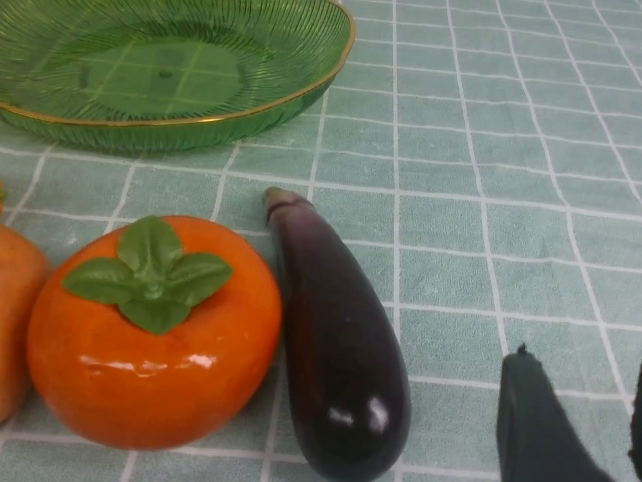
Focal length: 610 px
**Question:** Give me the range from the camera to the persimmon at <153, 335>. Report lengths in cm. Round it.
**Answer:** Depth: 18 cm.

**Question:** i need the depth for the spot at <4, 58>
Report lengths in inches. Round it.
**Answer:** Roughly 16 in.

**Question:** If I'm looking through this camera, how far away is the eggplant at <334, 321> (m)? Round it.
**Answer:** Around 0.20 m.

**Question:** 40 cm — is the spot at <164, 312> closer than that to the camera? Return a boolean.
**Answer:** true

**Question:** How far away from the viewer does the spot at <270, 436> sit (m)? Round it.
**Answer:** I'd estimate 0.22 m.

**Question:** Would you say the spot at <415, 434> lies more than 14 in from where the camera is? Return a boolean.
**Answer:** false

